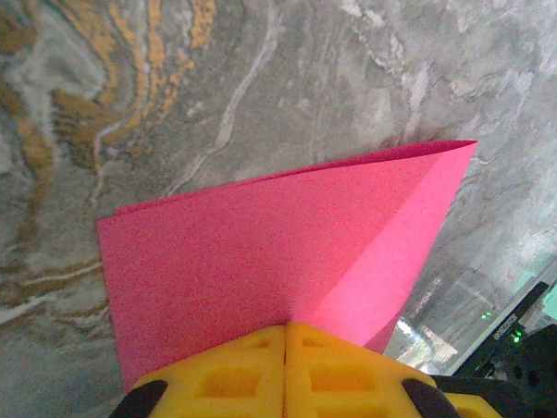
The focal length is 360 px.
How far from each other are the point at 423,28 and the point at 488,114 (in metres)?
0.052

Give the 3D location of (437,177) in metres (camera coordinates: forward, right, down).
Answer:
(0.097, 0.042, -0.009)

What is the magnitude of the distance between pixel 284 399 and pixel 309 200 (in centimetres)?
3.5

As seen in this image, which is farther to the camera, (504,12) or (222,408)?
(504,12)

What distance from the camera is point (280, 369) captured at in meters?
0.068

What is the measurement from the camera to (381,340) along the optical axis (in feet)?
0.456

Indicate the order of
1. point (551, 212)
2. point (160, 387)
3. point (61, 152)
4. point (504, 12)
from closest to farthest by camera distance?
point (61, 152) → point (160, 387) → point (504, 12) → point (551, 212)

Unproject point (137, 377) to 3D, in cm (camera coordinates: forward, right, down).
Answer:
(6.6, -2.6, 3.1)

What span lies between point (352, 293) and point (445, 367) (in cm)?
24.4

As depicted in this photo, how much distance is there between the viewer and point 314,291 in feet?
0.286

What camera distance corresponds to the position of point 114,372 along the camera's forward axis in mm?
63

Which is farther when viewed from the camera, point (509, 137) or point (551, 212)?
point (551, 212)

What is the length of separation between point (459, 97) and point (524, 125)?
6.0 cm

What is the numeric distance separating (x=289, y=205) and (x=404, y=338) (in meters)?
0.132

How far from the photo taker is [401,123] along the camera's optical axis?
82mm

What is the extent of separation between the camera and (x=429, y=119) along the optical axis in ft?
0.291

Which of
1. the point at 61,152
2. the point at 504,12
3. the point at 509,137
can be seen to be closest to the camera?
the point at 61,152

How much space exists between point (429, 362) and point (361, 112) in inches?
8.63

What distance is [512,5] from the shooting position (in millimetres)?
87

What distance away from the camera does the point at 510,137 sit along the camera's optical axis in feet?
0.426

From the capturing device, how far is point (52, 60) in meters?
0.036

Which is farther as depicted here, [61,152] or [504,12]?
[504,12]

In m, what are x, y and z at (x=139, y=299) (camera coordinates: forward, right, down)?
(0.057, -0.022, 0.014)
